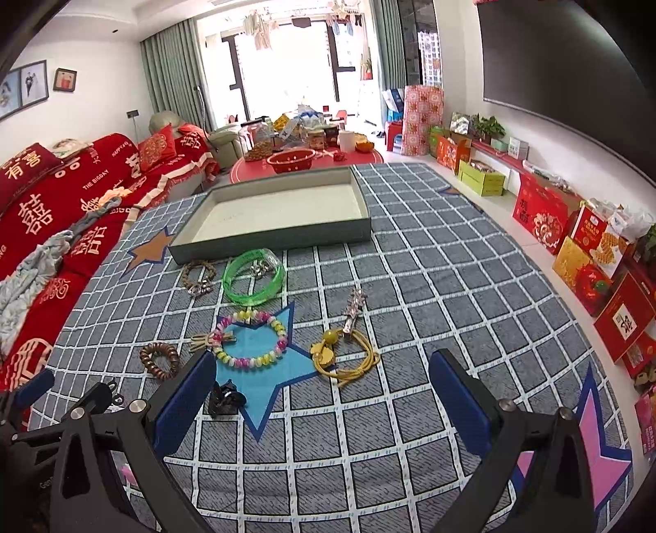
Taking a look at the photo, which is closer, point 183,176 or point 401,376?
point 401,376

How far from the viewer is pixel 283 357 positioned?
0.709ft

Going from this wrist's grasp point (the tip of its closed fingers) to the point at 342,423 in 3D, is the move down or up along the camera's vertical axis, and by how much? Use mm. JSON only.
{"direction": "down", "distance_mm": 70}

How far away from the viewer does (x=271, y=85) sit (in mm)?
3526

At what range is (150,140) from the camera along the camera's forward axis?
163.4cm

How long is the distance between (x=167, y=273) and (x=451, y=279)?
38.8 cm

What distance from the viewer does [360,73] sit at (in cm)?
338.4

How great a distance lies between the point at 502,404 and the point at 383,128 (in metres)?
3.700

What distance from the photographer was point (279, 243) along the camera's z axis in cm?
32.3

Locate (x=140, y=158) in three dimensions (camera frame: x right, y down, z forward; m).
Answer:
(-1.654, -1.113, 1.669)

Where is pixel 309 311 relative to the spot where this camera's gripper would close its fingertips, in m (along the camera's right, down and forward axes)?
(-0.013, -0.006, 0.123)

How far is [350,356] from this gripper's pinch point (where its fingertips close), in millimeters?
89

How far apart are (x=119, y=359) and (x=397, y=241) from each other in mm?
387

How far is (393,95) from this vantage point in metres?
2.367

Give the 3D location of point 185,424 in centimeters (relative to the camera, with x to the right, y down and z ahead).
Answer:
(-4.8, 5.1, 6.9)

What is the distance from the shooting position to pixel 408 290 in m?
0.256

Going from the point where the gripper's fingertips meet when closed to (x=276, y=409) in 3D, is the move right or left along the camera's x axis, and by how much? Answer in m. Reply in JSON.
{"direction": "left", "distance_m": 0.036}

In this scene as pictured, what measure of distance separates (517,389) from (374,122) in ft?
14.173

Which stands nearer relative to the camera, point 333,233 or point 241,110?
point 333,233

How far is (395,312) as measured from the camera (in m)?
0.238

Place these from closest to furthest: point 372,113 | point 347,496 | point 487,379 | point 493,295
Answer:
point 347,496 → point 487,379 → point 493,295 → point 372,113

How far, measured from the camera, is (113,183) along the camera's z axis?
4.356 feet

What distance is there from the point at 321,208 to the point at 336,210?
26mm

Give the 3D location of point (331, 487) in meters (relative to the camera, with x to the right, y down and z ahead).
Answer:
(0.007, 0.141, 0.130)

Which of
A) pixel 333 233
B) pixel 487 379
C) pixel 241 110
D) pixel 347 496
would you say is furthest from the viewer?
pixel 241 110

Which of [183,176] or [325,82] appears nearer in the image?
[183,176]

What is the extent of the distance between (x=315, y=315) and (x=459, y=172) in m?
2.087
